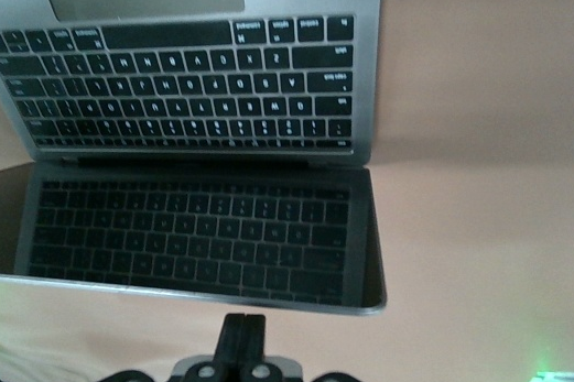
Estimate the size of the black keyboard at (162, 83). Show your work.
True span ~ 27.1 cm
Endpoints: (4, 83), (353, 83)
Span in the image = 353 - 4 = 349 px
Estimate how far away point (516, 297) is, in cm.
41.3
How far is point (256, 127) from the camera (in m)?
0.326
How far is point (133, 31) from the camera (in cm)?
29.1
